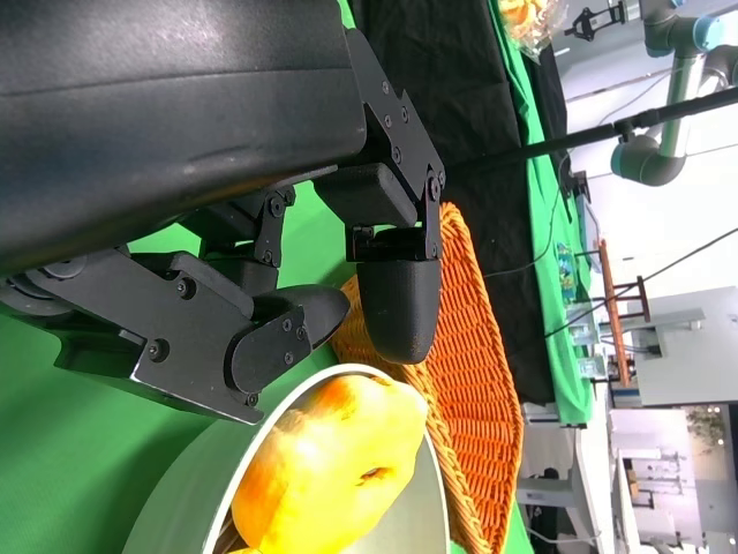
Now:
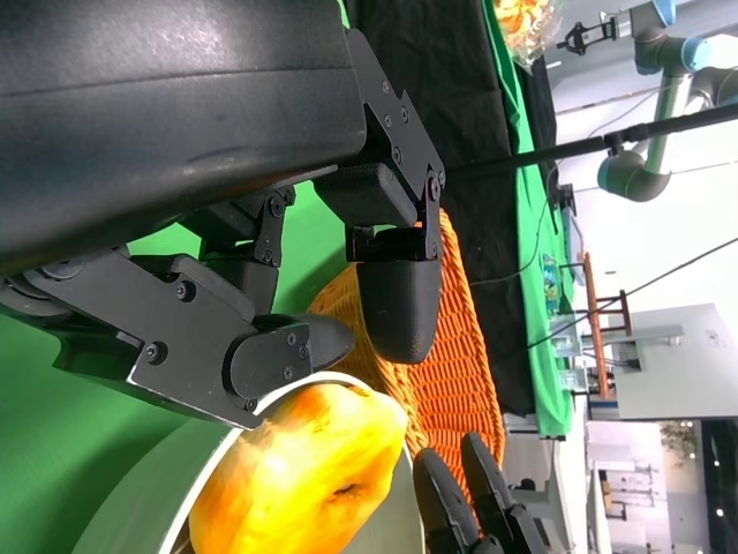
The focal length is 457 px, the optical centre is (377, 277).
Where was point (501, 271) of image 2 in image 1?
[515, 262]
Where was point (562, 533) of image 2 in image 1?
[586, 521]
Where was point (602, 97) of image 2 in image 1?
[613, 81]
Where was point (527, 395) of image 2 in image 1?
[546, 384]
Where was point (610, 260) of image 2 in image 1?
[627, 245]
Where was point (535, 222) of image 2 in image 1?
[548, 211]
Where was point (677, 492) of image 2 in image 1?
[706, 479]
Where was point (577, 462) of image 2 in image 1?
[600, 450]
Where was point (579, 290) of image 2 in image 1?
[596, 277]
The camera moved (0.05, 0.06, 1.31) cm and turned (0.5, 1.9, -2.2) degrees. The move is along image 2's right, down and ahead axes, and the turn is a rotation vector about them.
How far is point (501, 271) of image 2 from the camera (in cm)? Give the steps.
Same point in image 1: (515, 262)
Lens distortion: small
With the camera's turn undone = (515, 262) rotated by (-0.5, -1.9, 2.2) degrees = (499, 271)
Disparity in x = 499 - 501 = -2 px, too small to triangulate
Depth: about 93.8 cm
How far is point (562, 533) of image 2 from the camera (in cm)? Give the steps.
Same point in image 1: (586, 521)
Lens distortion: small
With the camera's turn undone = (586, 521) rotated by (-0.5, -1.9, 2.2) degrees = (559, 530)
Disparity in x = 559 - 562 = -3 px, too small to triangulate
Depth: about 125.3 cm
